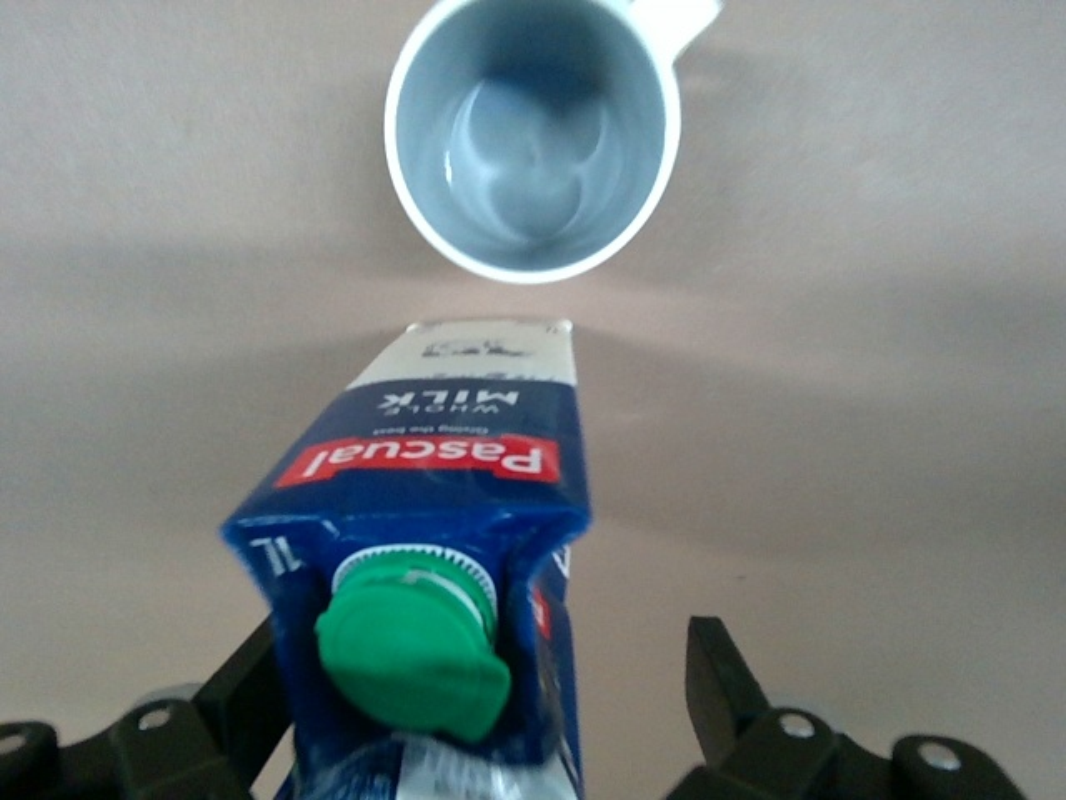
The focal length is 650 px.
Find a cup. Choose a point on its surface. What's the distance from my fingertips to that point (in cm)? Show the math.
Where the fingertips would meet: at (497, 651), depth ≈ 16.4 cm
Cup: at (535, 109), depth ≈ 26.0 cm
Ahead = object depth - fingertip depth = 26.0 - 16.4 = 9.6 cm
Right of the fingertips ≈ 0.9 cm
Down from the fingertips ≈ -18.3 cm
Total distance = sqrt(ahead^2 + right^2 + down^2) = sqrt(9.6^2 + 0.9^2 + (-18.3)^2) = 20.7 cm
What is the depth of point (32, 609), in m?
0.339
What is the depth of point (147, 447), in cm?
30.9
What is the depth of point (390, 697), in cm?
10.5
